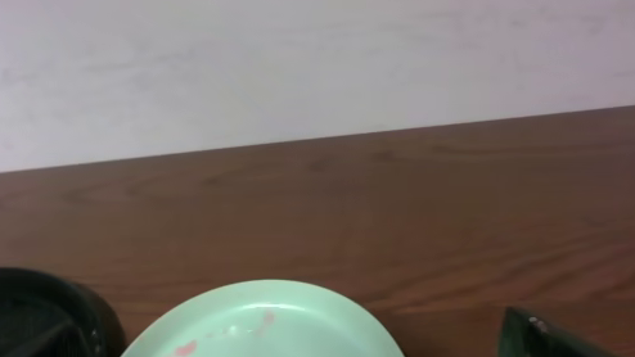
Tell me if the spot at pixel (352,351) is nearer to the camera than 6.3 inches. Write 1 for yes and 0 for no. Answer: 0
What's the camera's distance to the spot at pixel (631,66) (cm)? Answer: 60.0 centimeters.
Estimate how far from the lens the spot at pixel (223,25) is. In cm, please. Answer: 54.5 centimeters.
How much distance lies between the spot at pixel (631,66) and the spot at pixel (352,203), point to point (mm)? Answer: 441 millimeters.
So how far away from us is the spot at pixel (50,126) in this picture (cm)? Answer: 59.4 centimeters.
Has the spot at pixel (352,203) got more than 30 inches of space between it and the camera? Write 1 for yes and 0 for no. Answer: 0
